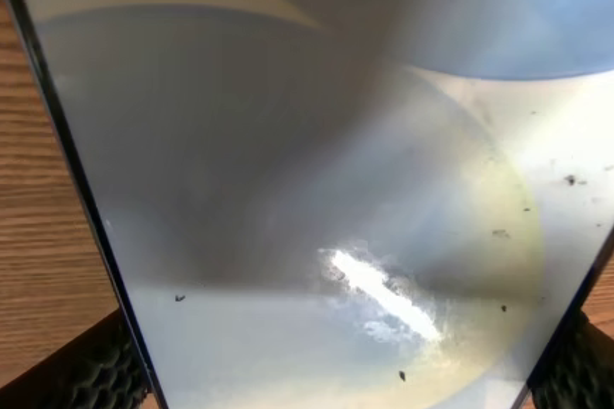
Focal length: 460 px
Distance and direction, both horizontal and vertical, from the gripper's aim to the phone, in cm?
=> Adjust 0.6 cm right and 5.7 cm up.
